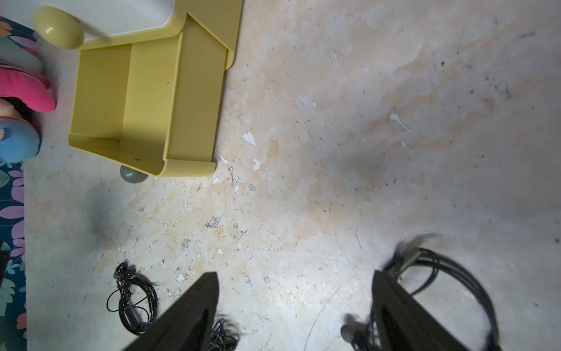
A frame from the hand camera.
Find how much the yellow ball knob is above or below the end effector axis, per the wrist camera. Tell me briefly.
Roughly 11.4 cm up.
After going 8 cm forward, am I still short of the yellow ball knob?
yes
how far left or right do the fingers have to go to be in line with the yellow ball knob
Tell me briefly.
I'd say 19.4 cm to the left.
